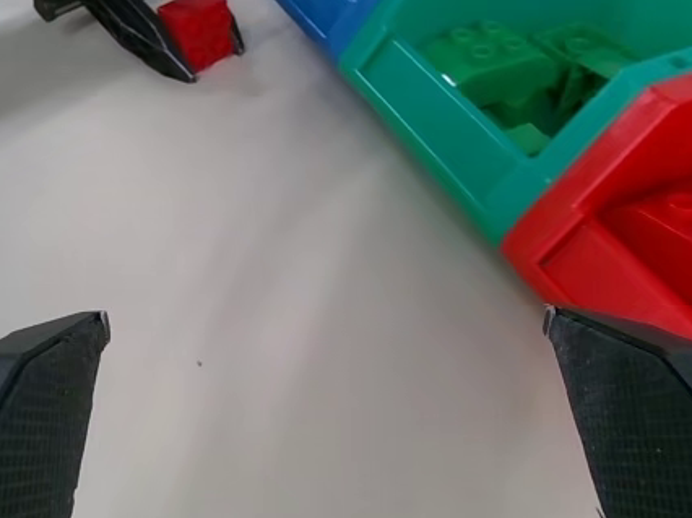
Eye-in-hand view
<question>Where along the depth axis is pixel x=64, y=67, counting from the camera in millimeters?</question>
<answer>336</answer>
<question>I want the depth gap: how far behind pixel x=668, y=268 is pixel x=259, y=340 in millimeters?</question>
<answer>36</answer>
<question>Say the depth of pixel x=369, y=195. (in millimeters)</question>
<answer>281</answer>
<question>What's the distance from my viewpoint to pixel x=280, y=385 in millimeters?</question>
<answer>220</answer>
<question>the camera and pixel x=621, y=153 more than 100 millimetres apart? Return a boolean.</question>
<answer>True</answer>
<question>Can you tell how far pixel x=670, y=304 is from the camera in millimeters?</question>
<answer>188</answer>
<question>I'm wondering how far pixel x=259, y=340 is from pixel x=668, y=268. (in millimeters)</question>
<answer>135</answer>
